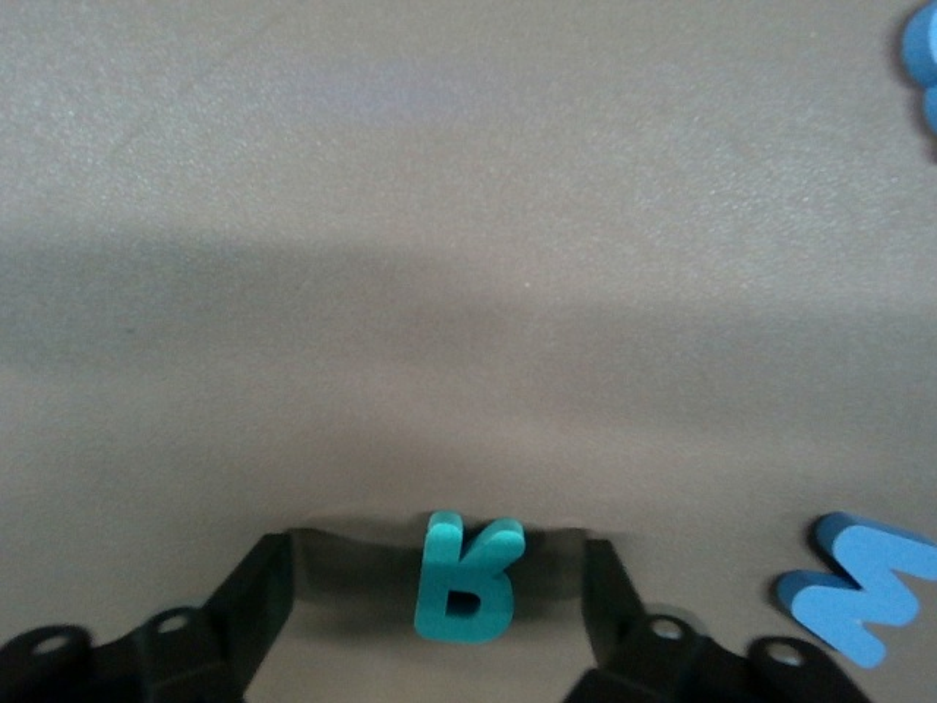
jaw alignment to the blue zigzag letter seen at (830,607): right 104 mm / down 1 mm
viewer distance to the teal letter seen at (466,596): 148 mm
